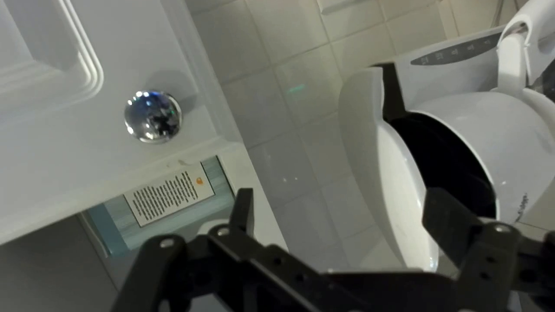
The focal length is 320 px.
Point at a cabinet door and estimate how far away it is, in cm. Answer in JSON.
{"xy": [86, 142], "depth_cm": 18.7}
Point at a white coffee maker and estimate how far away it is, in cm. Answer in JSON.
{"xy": [481, 117], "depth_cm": 26.1}
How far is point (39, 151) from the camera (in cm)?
18.1
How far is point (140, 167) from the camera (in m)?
0.195
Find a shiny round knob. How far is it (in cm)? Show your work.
Position in the image: (153, 116)
Opposite edges: (153, 90), (153, 143)
Apparent size = 143 - 90 = 53 px
Actual size ≈ 3.0 cm
Distance from the camera = focal length · actual size / apparent size = 320 · 3.0 / 53 = 18.1 cm
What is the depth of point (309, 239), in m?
0.559
